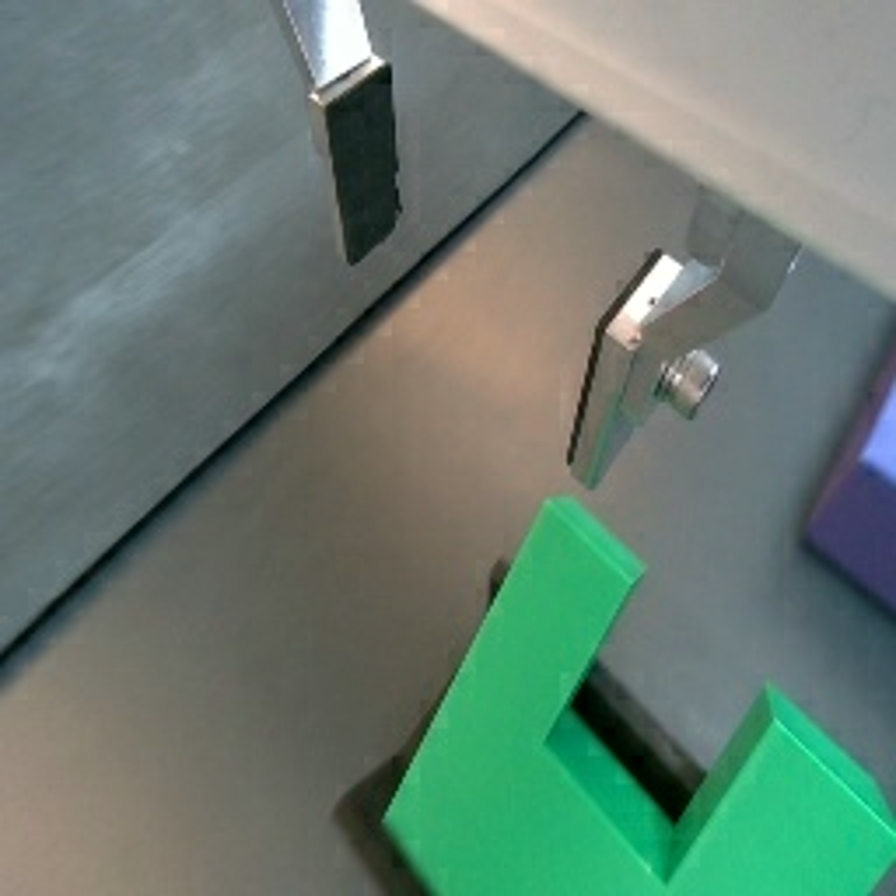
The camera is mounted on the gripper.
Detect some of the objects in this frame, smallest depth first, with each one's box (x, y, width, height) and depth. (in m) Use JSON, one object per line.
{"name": "green U-shaped block", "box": [385, 497, 511, 399], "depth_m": 0.162}
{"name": "purple block", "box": [808, 357, 88, 252], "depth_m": 0.227}

